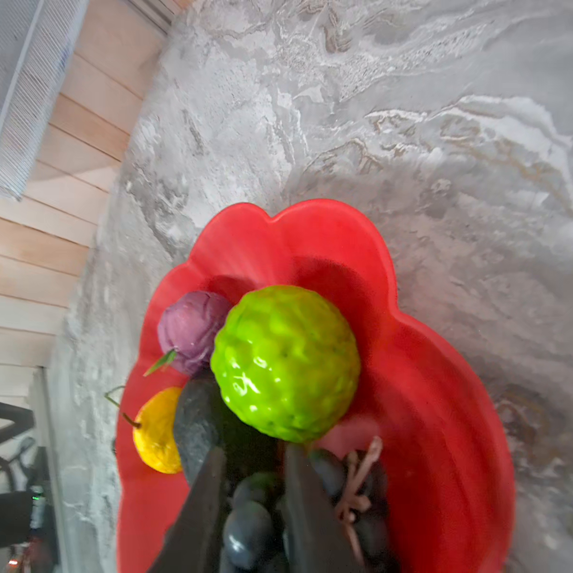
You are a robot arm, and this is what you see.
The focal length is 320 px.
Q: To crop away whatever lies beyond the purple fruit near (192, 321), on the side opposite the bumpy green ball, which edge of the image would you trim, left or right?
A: left
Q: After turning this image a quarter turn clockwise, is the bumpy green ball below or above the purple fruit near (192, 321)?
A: below
